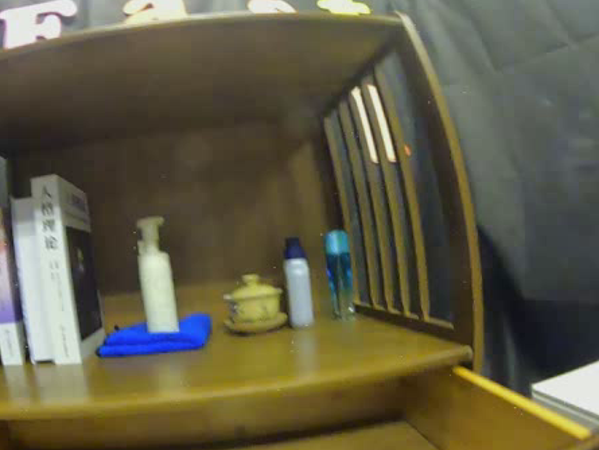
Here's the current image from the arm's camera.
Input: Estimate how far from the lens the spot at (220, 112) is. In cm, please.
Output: 62.7 cm.
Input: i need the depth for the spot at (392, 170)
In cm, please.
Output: 55.3 cm.
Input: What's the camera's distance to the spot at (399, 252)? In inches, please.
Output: 21.0 in.
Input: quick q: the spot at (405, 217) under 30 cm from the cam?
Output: No.
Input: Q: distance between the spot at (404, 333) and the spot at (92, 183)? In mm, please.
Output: 524 mm.
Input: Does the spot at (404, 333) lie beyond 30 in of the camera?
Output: No.
